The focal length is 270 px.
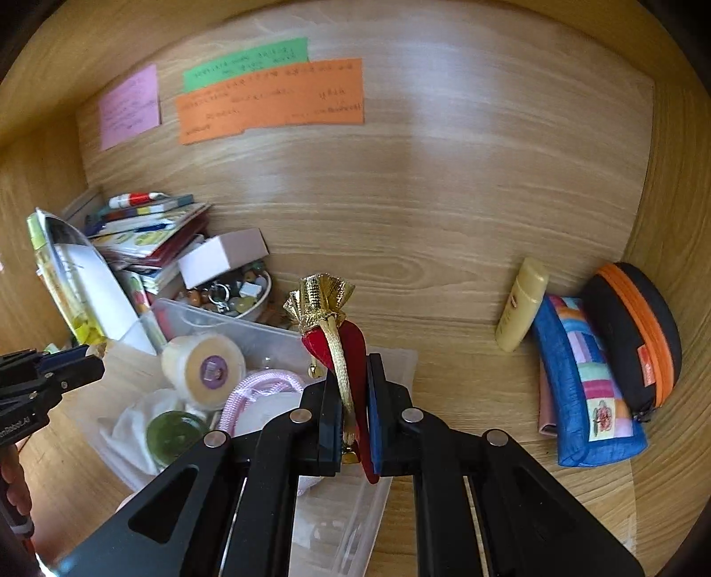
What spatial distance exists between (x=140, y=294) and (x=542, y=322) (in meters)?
0.417

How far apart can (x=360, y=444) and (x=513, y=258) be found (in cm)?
25.4

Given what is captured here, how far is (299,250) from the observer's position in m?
0.299

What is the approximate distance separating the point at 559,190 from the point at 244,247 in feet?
1.066

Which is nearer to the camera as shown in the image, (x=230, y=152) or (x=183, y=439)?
(x=183, y=439)

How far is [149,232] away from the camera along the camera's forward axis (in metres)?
0.220

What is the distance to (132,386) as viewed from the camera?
0.229m

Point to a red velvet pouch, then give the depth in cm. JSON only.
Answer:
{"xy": [351, 343], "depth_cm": 11.1}

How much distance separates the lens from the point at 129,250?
199mm

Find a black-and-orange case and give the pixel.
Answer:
(635, 337)

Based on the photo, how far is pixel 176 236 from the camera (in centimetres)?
23.5

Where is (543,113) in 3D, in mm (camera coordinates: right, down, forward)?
(173, -163, 159)

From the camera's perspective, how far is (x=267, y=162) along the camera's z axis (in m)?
0.244

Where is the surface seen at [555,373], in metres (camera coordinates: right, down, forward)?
(0.178, 0.070, 0.184)

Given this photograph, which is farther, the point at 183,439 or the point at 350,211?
the point at 350,211

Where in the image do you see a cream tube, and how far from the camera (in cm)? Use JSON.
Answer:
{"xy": [522, 304], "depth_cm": 23.1}

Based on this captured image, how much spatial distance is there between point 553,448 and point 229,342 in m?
0.309

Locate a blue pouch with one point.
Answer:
(587, 382)

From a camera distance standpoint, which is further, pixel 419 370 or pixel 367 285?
pixel 367 285

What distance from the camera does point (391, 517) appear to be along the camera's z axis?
0.492 ft

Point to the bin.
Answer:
(231, 316)

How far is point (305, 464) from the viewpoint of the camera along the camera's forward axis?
0.064 m
